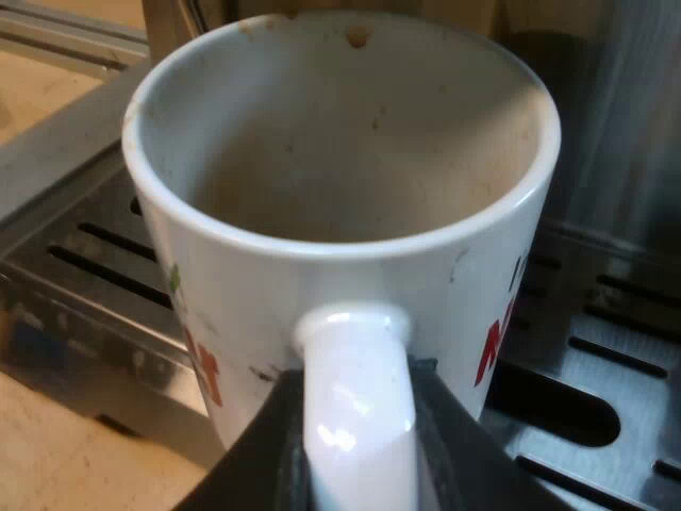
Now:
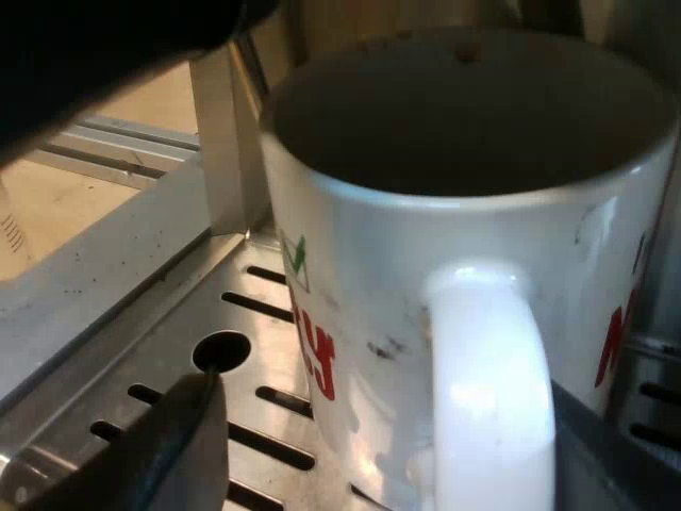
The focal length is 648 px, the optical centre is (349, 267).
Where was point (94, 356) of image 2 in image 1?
[54, 203]
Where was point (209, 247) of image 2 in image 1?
hidden
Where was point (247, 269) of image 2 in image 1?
hidden
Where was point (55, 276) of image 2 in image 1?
[30, 145]
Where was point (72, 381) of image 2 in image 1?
[36, 220]
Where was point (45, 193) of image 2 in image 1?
[34, 84]
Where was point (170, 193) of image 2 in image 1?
[132, 82]
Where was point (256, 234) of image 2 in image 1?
hidden
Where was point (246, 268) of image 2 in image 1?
hidden
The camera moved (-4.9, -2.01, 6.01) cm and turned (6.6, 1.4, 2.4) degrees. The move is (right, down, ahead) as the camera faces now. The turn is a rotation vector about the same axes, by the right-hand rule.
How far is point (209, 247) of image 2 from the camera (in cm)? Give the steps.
Match in image 1: hidden, so can't triangulate
Depth ≈ 27.2 cm
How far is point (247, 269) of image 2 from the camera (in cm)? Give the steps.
Match in image 1: hidden, so can't triangulate
Depth ≈ 25.6 cm
